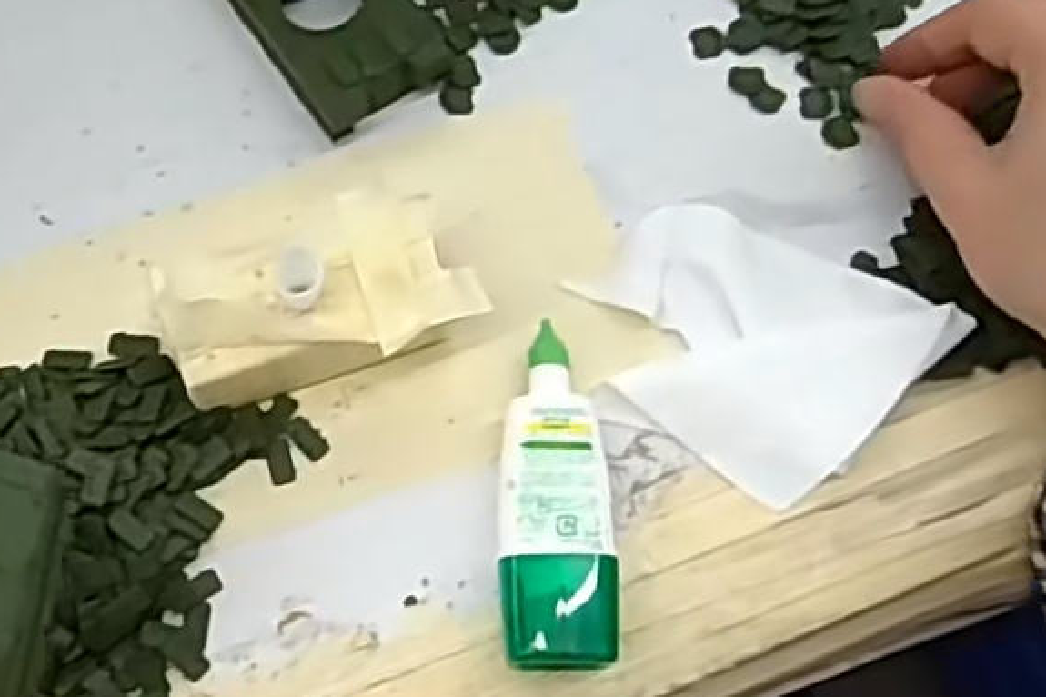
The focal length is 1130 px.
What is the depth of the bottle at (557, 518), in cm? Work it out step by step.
Endpoints: (546, 321), (544, 671)
Real size ≈ 9.9 cm
Size in the image = √((546 - 544)² + (671 - 321)²) = 350 px
Depth = focal length × real size / size in the image = 1130 × 9.9 / 350 = 32.0 cm
